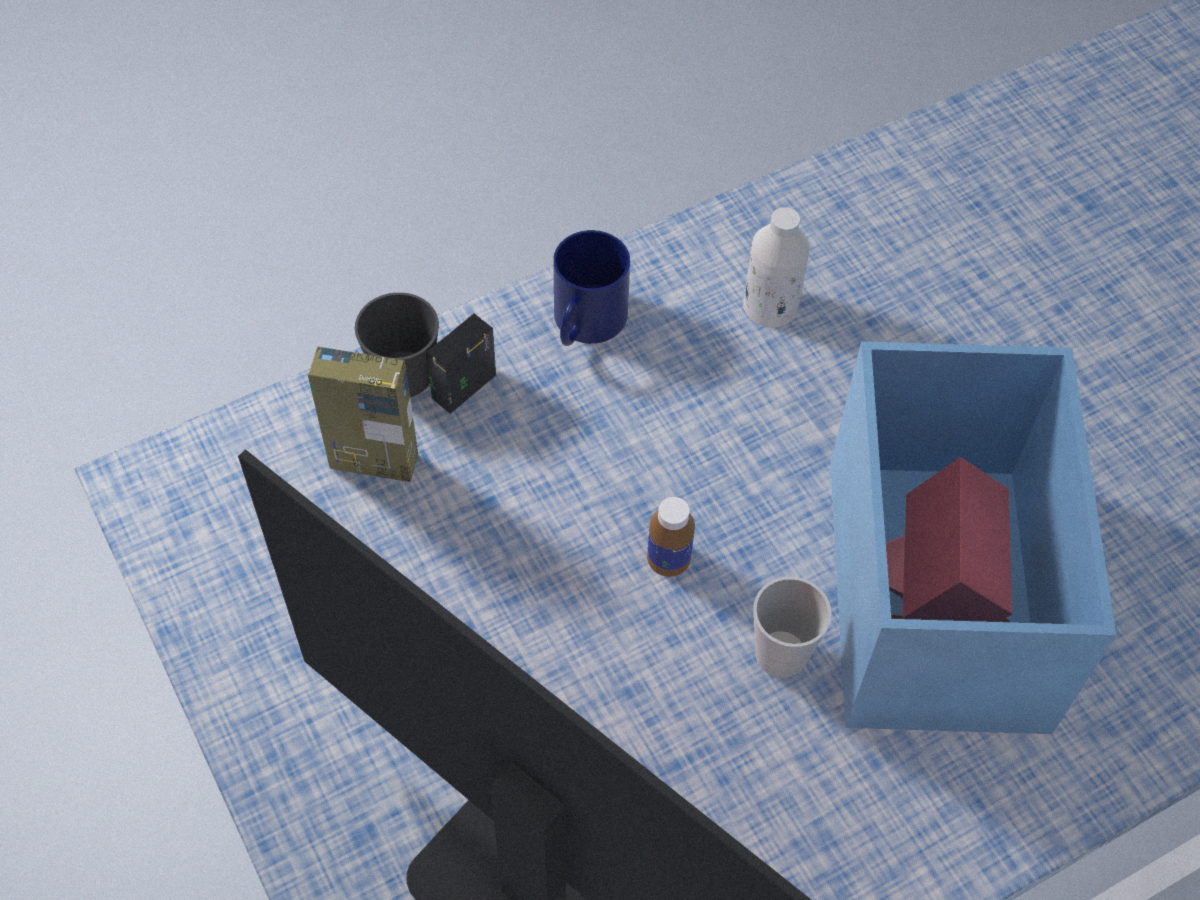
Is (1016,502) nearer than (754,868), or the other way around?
(754,868)

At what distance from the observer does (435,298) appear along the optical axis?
9.981 ft

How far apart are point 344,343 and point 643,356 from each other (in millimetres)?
1272

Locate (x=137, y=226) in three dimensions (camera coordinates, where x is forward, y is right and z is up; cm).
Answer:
(312.1, -87.3, 42.2)

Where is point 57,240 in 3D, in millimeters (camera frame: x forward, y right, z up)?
(3100, -1017, 393)

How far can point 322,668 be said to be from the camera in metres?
1.500

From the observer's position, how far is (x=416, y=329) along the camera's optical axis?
70.30 inches

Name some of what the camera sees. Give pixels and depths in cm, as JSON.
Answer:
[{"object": "box", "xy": [364, 413], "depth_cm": 163.3}]

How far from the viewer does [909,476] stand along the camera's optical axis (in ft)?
5.717

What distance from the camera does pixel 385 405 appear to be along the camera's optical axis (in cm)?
161.3

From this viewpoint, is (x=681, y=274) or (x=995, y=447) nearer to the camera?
(x=995, y=447)

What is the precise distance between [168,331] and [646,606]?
1612 millimetres

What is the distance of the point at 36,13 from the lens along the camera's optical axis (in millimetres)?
3415

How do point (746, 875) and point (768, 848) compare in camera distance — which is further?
point (768, 848)

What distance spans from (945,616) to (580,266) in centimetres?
58.4

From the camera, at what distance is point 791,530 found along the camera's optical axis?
170.9cm

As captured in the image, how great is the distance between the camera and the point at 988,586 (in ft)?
4.956

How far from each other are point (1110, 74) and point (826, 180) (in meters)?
0.409
